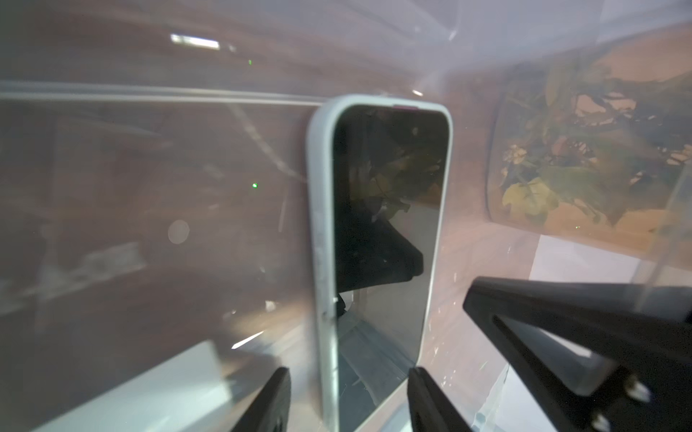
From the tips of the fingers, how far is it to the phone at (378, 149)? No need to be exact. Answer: around 8 cm
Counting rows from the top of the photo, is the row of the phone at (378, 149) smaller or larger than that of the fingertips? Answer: smaller
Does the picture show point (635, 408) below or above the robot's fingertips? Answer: below
